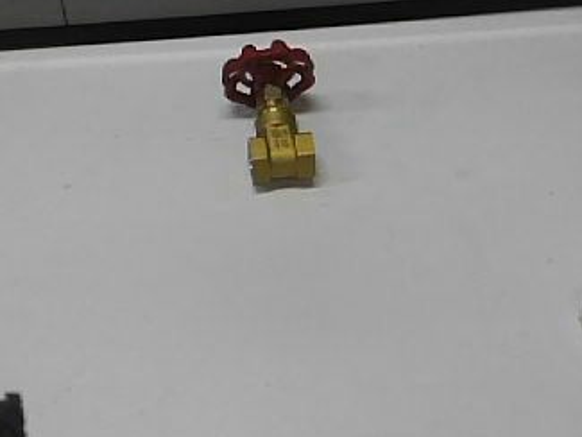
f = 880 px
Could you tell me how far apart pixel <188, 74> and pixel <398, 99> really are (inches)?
Straight line: 4.9 in.
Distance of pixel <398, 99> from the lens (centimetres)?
That's 51.5 cm.
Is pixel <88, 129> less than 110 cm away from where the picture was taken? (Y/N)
Y.
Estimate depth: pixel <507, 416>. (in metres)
It's about 0.380 m away.
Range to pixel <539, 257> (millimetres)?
I'd say 439 mm.
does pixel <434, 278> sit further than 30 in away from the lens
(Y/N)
N.
